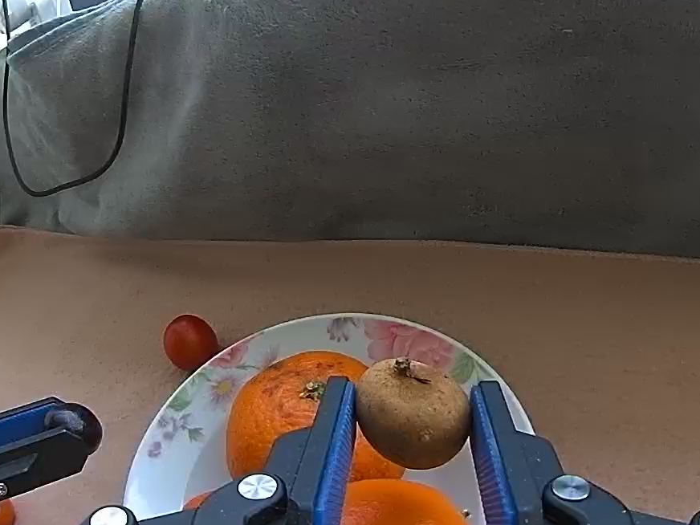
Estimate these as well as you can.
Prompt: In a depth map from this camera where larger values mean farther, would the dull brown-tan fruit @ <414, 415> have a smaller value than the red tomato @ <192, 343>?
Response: yes

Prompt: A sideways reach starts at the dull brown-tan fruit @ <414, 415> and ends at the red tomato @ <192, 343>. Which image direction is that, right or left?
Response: left

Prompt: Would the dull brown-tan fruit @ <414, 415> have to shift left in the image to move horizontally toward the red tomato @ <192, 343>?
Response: yes

